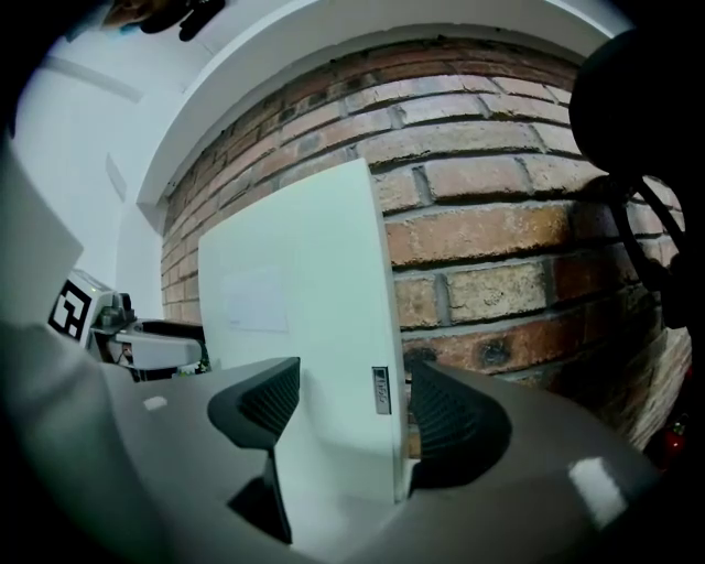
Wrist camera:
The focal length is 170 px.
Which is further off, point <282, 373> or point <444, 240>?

point <444, 240>

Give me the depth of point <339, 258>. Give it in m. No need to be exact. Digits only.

0.10

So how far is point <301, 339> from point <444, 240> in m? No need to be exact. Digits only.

0.15

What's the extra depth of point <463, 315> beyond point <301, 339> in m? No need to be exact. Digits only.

0.03

